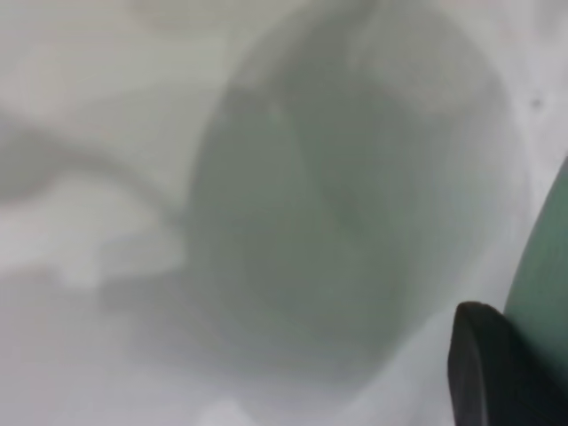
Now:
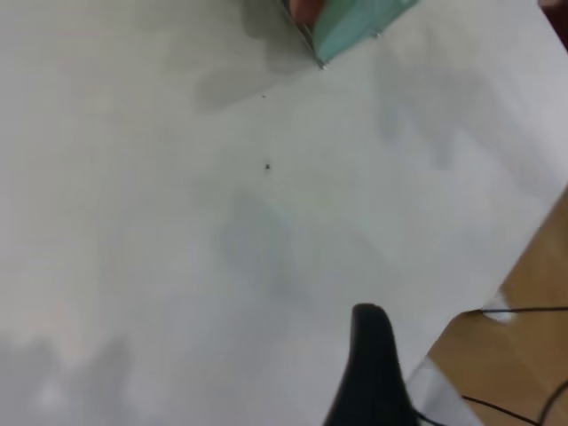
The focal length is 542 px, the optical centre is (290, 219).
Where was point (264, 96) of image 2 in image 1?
out of view
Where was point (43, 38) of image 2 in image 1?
out of view
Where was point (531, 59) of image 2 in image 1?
out of view
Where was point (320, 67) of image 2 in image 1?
out of view
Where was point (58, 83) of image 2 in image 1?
out of view
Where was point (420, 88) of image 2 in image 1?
out of view
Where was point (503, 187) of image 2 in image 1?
out of view
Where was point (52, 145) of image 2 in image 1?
out of view
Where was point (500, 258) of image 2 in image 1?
out of view
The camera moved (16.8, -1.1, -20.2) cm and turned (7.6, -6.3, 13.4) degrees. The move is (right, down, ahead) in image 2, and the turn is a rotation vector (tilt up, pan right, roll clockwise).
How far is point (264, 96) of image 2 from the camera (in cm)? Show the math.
Match in image 1: out of view, so can't triangulate
Depth by eye ≈ 49.9 cm
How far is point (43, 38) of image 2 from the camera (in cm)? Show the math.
Match in image 1: out of view, so can't triangulate
Depth by eye ≈ 41.1 cm
